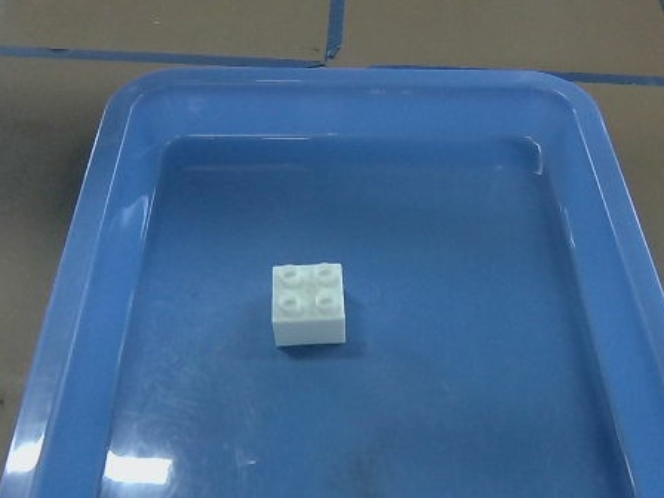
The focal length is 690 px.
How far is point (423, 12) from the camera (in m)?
0.486
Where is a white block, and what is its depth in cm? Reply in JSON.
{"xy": [306, 289], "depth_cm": 31.3}
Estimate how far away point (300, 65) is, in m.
0.444
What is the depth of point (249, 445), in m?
0.288
